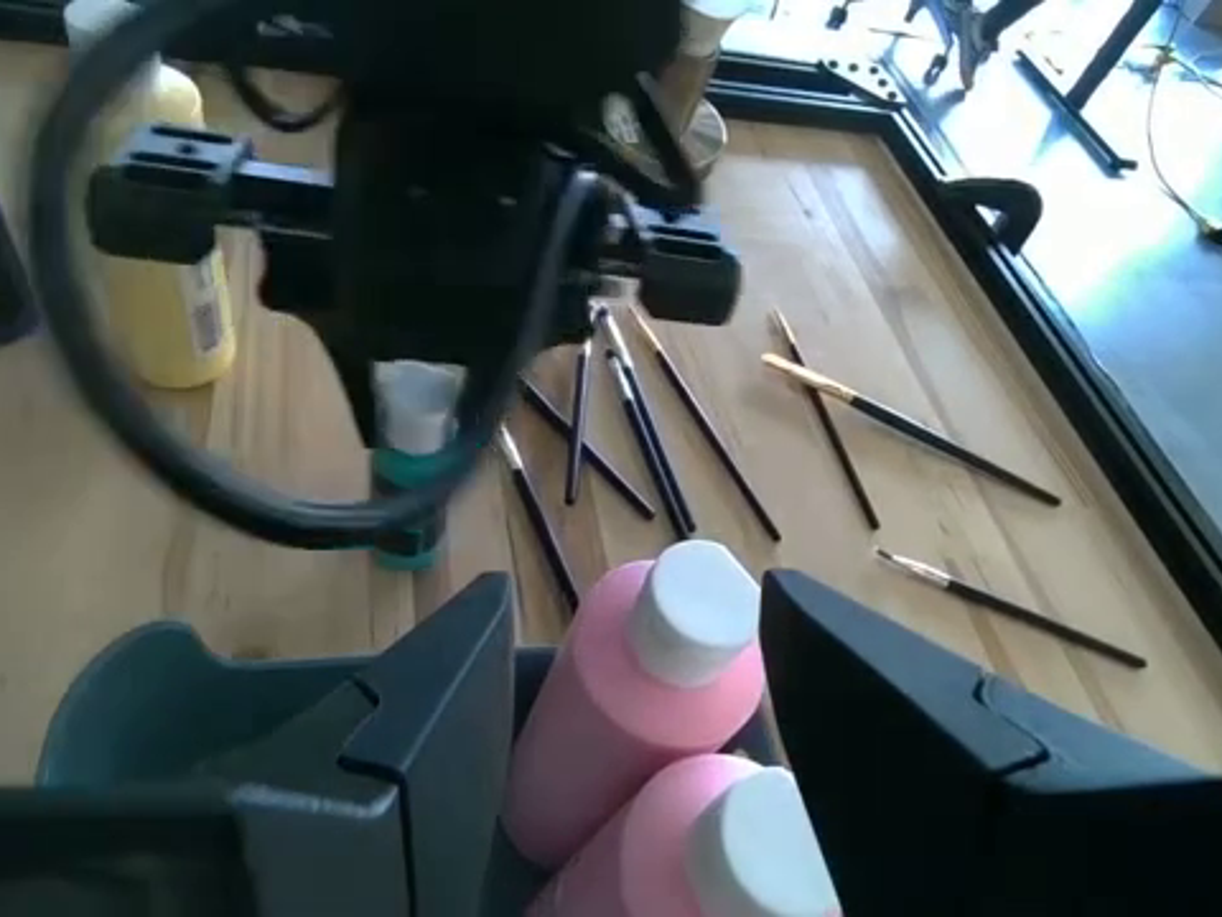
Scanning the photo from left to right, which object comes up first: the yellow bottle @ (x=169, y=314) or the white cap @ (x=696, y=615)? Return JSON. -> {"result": "the yellow bottle"}
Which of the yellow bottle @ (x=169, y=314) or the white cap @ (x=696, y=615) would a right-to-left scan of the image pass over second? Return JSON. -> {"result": "the yellow bottle"}
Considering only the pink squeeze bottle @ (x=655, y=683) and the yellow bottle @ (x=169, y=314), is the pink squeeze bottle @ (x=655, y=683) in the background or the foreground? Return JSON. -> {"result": "the foreground"}
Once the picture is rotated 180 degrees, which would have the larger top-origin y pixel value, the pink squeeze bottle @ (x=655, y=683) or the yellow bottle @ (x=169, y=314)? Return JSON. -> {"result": "the yellow bottle"}
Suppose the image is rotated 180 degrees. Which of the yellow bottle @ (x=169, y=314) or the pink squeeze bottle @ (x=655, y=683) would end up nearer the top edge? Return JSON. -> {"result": "the pink squeeze bottle"}
